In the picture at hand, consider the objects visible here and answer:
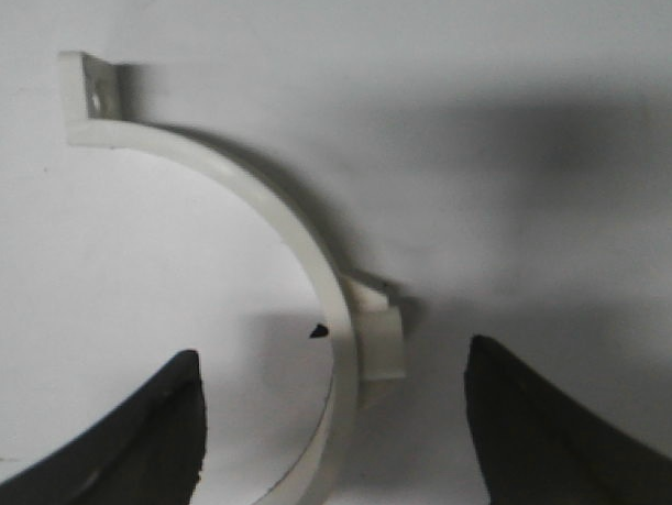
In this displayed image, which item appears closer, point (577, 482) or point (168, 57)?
point (577, 482)

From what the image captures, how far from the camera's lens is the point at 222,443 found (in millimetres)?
155

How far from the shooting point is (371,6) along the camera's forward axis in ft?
0.462

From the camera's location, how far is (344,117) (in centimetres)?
14.4

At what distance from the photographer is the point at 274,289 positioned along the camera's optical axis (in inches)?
5.91

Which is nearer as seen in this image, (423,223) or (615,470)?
(615,470)

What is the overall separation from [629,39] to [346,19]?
0.246ft

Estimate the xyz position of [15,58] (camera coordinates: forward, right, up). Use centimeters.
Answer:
(14.1, -8.4, 5.1)

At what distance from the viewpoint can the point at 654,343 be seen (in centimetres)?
15.5

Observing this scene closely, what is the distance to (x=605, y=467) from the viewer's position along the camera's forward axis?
70 millimetres

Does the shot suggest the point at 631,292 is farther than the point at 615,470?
Yes

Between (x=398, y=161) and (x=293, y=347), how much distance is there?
59mm

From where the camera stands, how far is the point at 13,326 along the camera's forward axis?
150mm

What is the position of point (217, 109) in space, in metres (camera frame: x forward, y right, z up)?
(0.143, -0.031, 0.038)

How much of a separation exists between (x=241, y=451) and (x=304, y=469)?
2.0 cm

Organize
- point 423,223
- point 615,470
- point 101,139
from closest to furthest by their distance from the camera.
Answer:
point 615,470 < point 101,139 < point 423,223

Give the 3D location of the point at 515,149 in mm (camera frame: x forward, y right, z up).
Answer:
(147, 48, 28)

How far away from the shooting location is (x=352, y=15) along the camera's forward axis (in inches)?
5.55

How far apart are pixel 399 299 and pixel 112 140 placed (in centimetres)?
8.4

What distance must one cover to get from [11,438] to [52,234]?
0.194 ft

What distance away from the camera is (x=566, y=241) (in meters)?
0.150

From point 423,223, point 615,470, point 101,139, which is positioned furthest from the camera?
point 423,223

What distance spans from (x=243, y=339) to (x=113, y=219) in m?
0.048
